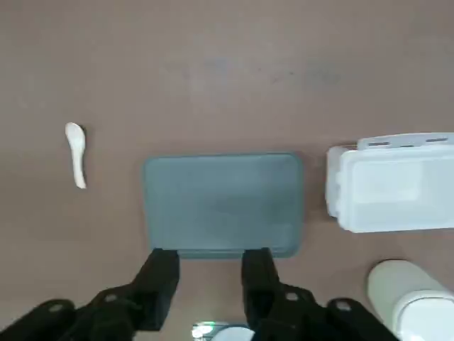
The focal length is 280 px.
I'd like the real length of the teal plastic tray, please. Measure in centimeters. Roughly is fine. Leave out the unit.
36

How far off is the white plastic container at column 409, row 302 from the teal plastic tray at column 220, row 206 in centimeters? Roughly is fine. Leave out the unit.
41

